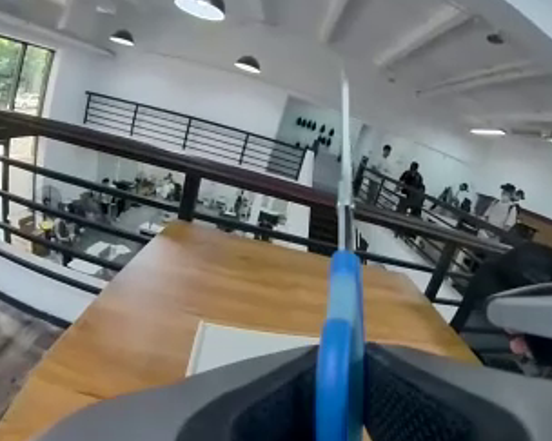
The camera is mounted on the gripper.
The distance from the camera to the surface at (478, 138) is 5.50 meters.
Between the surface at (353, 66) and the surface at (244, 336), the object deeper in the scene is the surface at (353, 66).
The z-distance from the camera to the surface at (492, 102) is 4.45 meters.
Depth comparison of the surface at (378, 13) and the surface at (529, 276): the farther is the surface at (378, 13).
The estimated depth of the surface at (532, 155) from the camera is 4.21 meters.
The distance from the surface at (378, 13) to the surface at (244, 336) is 5.26 meters.
